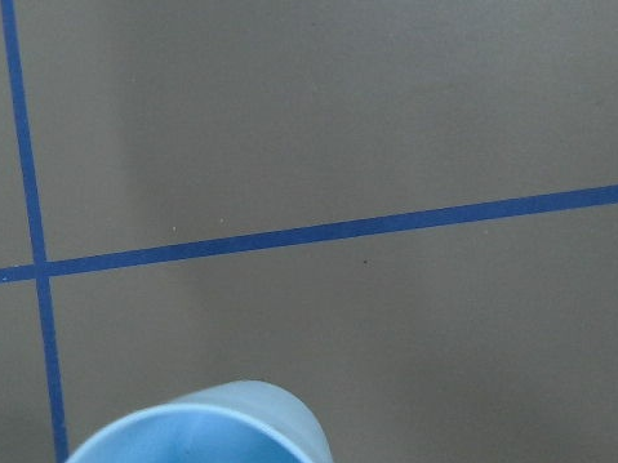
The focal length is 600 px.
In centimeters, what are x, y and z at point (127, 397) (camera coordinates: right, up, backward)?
(-11.7, -10.7, -38.4)

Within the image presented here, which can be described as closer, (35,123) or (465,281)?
(465,281)

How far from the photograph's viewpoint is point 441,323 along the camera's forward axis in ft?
1.141

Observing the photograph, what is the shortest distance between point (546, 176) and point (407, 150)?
78 millimetres

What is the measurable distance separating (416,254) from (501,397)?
9.3 cm

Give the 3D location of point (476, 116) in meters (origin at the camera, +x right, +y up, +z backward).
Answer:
(0.096, 0.066, -0.342)

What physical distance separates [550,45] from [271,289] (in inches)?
8.41

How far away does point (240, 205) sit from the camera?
0.368 meters

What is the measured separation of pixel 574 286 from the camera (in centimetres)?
33.5

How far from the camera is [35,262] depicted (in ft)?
1.295

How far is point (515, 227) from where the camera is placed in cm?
34.0

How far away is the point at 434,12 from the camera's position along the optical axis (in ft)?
1.134

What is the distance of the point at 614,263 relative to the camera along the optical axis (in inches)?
13.03

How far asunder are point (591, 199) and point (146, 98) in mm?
273

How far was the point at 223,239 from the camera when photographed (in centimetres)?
37.0

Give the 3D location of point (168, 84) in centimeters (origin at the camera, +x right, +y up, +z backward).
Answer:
(-9.0, 9.4, -37.6)

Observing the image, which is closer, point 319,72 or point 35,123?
point 319,72

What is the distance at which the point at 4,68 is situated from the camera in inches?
15.64

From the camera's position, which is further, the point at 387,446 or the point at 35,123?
the point at 35,123

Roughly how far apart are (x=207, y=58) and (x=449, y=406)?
25.6cm

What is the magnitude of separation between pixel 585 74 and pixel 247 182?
203 mm
